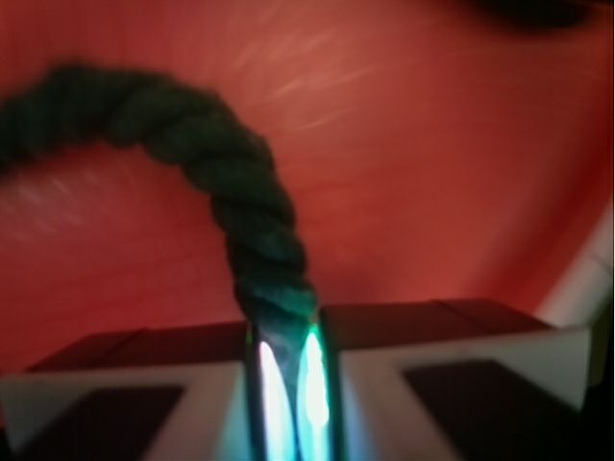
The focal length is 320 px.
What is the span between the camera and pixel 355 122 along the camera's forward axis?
0.075 m

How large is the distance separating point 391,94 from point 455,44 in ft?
0.069

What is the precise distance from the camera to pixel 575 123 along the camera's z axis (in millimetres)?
85

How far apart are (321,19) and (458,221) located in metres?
0.063

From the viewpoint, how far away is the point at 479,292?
0.311ft

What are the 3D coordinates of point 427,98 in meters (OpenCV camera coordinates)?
(0.033, -0.033, 0.075)

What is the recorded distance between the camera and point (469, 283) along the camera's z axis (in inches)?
3.70

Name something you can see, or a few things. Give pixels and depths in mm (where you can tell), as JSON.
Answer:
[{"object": "dark green rope", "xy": [216, 163]}, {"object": "red tray", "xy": [432, 173], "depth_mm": 82}]

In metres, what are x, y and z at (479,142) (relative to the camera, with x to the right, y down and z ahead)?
(0.050, -0.025, 0.082)

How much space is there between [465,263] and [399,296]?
0.022 m

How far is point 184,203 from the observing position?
0.256 feet

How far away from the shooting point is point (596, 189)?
0.091m

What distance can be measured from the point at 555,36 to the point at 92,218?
0.433 ft

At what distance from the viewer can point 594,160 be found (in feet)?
0.292

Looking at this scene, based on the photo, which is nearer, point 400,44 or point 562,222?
point 400,44

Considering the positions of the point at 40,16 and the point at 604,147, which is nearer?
the point at 40,16

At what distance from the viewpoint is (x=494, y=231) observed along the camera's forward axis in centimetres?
9.0
